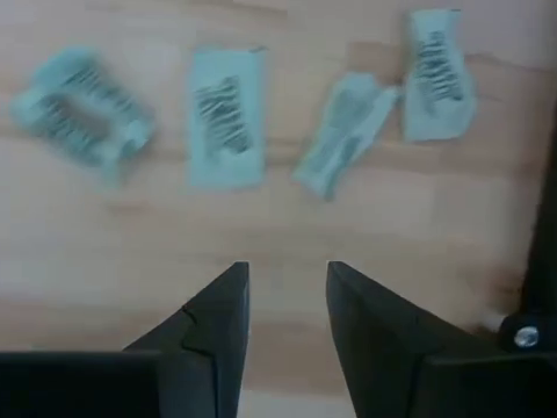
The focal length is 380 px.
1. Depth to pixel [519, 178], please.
around 0.198 m
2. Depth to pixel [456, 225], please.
around 0.197 m
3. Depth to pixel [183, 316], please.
around 0.070 m
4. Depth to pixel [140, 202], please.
around 0.175 m
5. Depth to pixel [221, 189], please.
around 0.179 m
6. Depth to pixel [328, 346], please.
around 0.195 m
